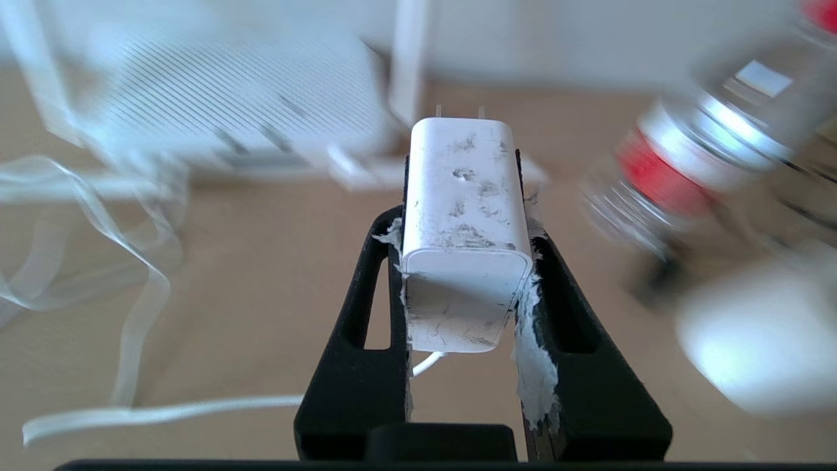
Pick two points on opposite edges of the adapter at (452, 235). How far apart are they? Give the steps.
Physical span ≈ 2.8 cm
Opposite edges: (403, 235), (528, 235)
Span in pixels = 528 − 403 = 125 px
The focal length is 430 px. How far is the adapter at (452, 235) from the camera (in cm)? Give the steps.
Distance from the camera = focal length × physical span ÷ span in pixels = 430 × 2.8 ÷ 125 = 9.6 cm
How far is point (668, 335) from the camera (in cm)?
32.0
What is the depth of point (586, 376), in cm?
7.4
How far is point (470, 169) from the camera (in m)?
0.105
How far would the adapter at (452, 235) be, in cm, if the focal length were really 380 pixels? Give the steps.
Distance from the camera = focal length × physical span ÷ span in pixels = 380 × 2.8 ÷ 125 = 8.5 cm
